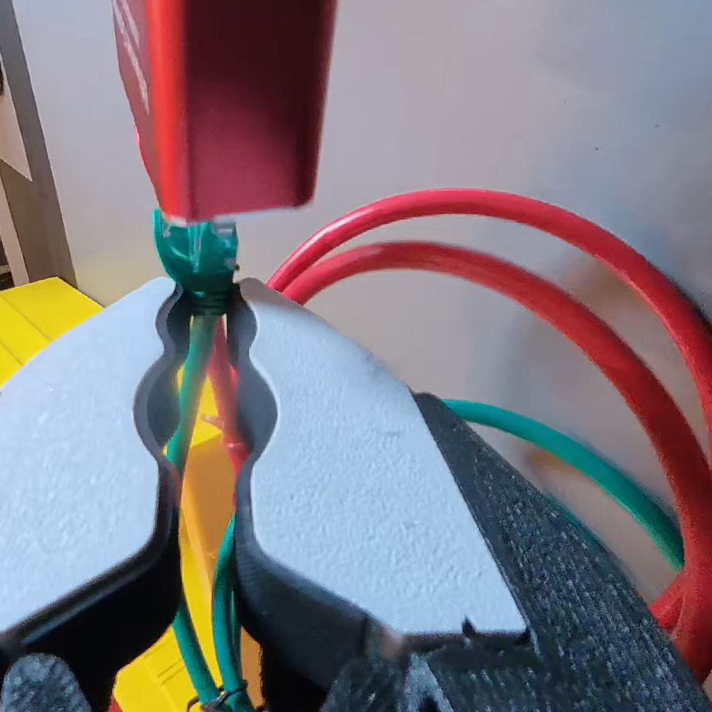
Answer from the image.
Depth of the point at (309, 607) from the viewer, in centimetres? Its depth is about 6.9 centimetres.
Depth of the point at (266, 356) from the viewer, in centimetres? Its depth is about 10.2 centimetres.
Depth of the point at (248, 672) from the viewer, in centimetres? Its depth is about 30.2 centimetres.
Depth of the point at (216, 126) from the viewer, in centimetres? Its depth is about 7.4 centimetres.
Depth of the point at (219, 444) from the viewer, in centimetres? Its depth is about 29.1 centimetres.
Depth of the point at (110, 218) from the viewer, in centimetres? Its depth is about 35.6 centimetres.
